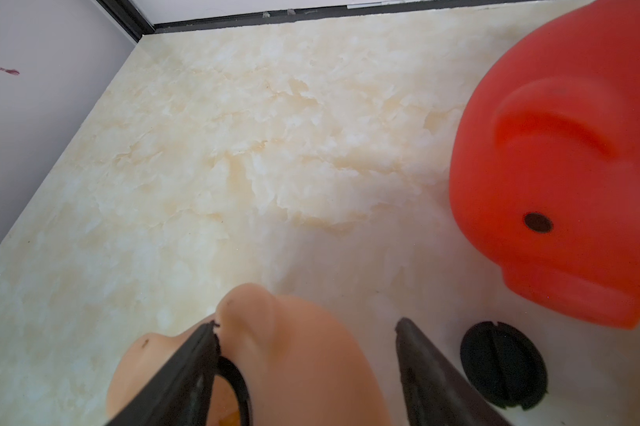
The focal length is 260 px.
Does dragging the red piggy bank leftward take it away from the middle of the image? No.
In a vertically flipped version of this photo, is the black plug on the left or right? Right.
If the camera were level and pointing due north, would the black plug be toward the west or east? East.
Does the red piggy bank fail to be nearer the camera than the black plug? No.
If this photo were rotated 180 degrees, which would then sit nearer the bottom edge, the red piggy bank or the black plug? The red piggy bank.
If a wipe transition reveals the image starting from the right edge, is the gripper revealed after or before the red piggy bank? After.
